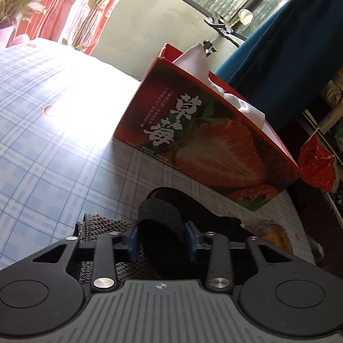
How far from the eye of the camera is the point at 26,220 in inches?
5.14

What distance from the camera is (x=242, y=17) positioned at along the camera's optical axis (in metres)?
1.560

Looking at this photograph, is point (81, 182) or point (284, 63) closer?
point (81, 182)

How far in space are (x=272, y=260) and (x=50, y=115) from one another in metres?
0.278

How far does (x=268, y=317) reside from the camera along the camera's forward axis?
0.039 metres

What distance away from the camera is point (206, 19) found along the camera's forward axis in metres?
1.215

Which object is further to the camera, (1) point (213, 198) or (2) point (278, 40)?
(2) point (278, 40)

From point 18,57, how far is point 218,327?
466 mm

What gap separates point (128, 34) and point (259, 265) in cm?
209.6

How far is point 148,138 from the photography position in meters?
0.266

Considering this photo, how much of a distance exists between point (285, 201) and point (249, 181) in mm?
341

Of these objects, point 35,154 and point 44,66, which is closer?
point 35,154

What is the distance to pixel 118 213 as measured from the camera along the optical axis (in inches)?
7.69

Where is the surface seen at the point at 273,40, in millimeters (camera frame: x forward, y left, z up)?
(416, -298, 377)

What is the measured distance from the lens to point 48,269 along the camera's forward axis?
0.057 meters

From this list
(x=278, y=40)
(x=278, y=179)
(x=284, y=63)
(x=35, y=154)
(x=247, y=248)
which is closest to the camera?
(x=247, y=248)

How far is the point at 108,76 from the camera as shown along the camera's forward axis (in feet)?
1.313

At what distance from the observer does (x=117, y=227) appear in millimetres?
159

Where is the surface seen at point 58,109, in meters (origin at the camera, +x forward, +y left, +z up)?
(0.236, 0.159, 0.090)

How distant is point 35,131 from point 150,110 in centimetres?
14.5

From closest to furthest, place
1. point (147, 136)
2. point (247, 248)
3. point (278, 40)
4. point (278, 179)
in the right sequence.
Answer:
1. point (247, 248)
2. point (147, 136)
3. point (278, 179)
4. point (278, 40)

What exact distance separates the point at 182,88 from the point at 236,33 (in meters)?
2.194

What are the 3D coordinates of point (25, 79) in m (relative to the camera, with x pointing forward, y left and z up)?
(0.229, 0.233, 0.154)
